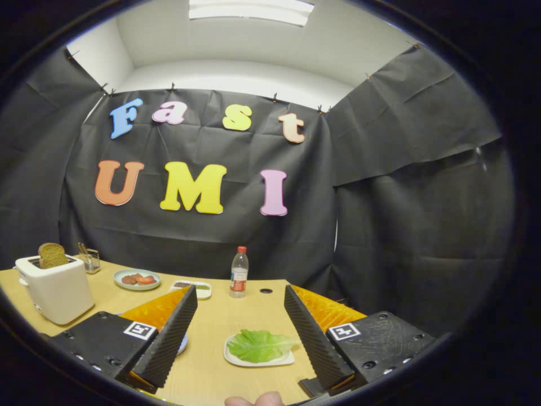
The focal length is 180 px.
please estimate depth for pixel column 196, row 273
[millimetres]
Approx. 871 millimetres
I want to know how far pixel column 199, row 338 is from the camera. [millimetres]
Approx. 291 millimetres
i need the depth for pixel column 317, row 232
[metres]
Approx. 1.093 metres
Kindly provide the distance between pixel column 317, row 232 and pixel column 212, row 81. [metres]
Approx. 1.609 metres
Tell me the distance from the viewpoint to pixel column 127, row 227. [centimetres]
Approx. 76.8 centimetres
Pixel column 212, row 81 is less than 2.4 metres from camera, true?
Yes
